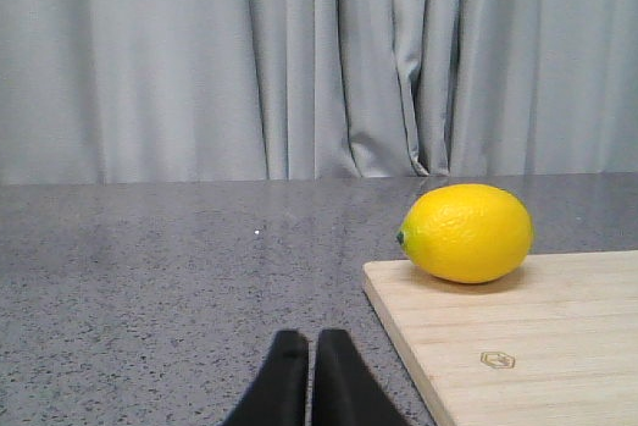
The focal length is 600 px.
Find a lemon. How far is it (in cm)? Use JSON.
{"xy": [467, 232], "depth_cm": 36.7}
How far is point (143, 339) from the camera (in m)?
0.364
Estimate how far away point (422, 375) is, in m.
0.298
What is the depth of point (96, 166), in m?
0.730
